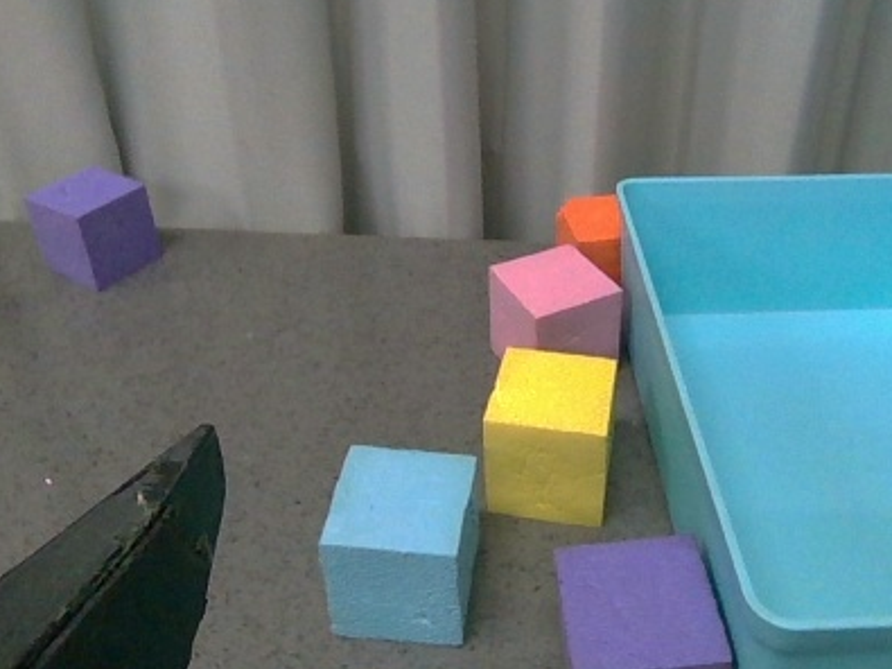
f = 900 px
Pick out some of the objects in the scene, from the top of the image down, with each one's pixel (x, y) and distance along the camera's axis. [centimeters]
- orange cube: [592, 224], 59.9 cm
- purple cube: [95, 227], 62.3 cm
- pink cube: [554, 299], 51.8 cm
- yellow cube: [547, 419], 43.0 cm
- light blue cube: [400, 534], 38.0 cm

